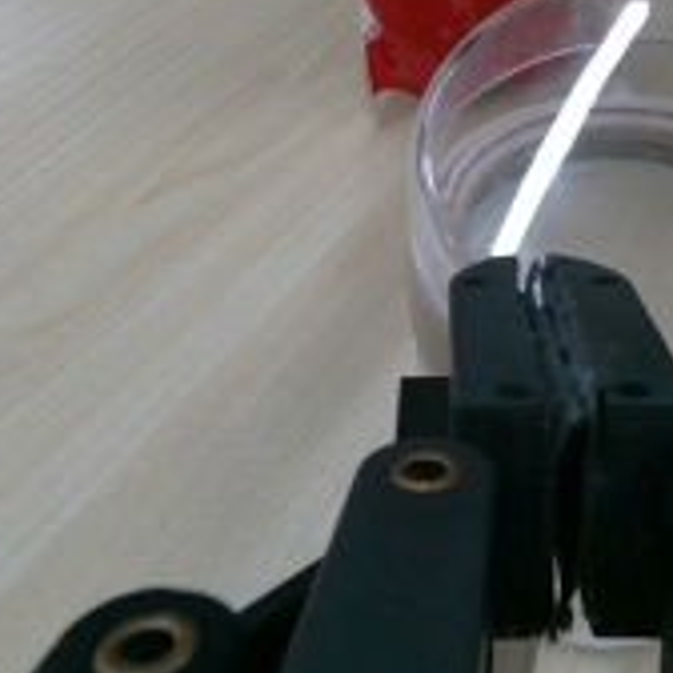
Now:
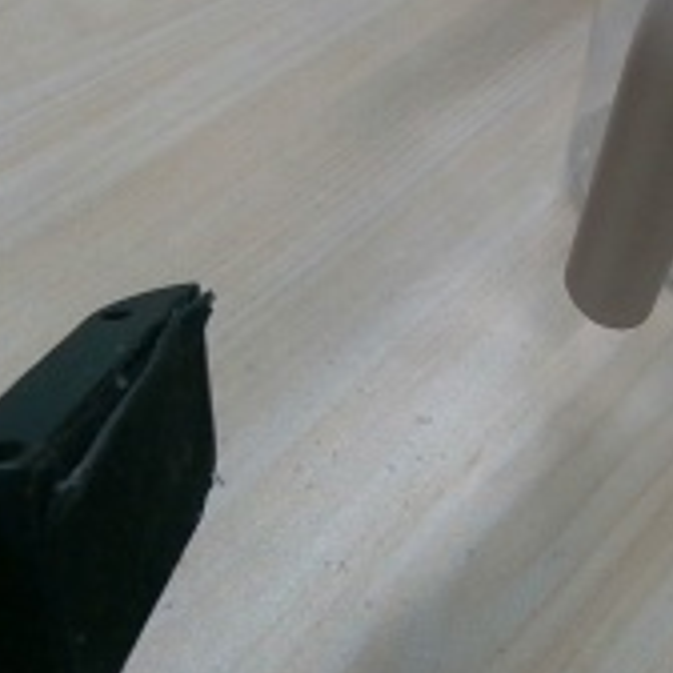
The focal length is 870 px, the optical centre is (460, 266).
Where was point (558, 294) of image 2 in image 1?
out of view
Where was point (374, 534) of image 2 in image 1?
out of view
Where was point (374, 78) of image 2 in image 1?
[230, 435]
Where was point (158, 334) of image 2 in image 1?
on the gripper
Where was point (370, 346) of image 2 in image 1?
out of view
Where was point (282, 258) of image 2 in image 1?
out of view
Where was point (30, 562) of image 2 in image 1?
on the gripper
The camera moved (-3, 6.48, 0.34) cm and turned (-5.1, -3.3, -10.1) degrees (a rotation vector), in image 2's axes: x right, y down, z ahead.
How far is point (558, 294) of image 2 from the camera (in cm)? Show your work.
In image 1: out of view, so can't triangulate
Depth ≈ 19.3 cm
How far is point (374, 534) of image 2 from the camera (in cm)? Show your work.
In image 1: out of view, so can't triangulate
Depth ≈ 15.6 cm
